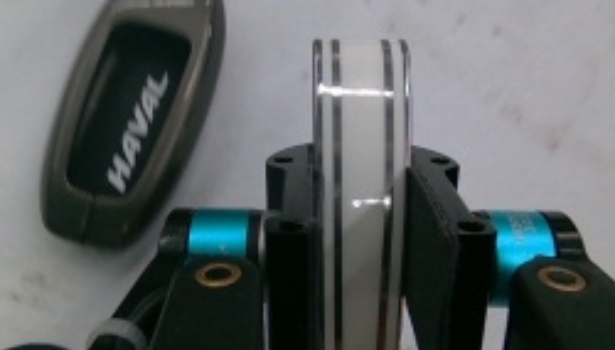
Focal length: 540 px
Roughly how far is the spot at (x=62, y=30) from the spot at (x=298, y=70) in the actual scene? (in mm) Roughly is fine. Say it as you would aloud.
seventy-eight millimetres
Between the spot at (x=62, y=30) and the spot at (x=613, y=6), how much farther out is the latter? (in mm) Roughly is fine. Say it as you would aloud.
thirty-four millimetres
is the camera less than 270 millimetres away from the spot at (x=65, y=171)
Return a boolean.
true
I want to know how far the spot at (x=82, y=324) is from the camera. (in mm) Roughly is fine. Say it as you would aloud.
one hundred fifty-one millimetres
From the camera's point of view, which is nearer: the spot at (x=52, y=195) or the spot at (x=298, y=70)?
the spot at (x=52, y=195)
